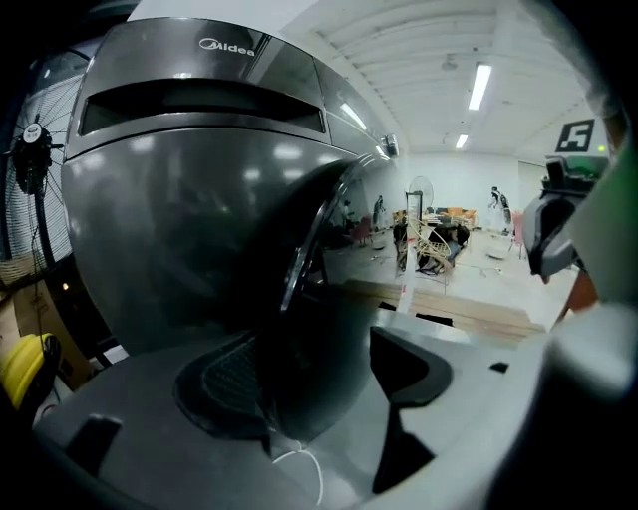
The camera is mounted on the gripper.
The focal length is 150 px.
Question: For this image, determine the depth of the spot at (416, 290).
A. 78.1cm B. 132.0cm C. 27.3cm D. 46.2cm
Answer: B

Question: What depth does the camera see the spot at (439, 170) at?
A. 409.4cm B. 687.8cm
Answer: A

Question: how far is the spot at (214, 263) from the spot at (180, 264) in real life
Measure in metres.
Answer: 0.022m.

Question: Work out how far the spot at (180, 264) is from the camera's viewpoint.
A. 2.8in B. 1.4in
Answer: A

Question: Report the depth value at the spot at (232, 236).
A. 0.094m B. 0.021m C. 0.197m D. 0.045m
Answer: A

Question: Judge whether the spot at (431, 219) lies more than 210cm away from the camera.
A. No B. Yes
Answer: B

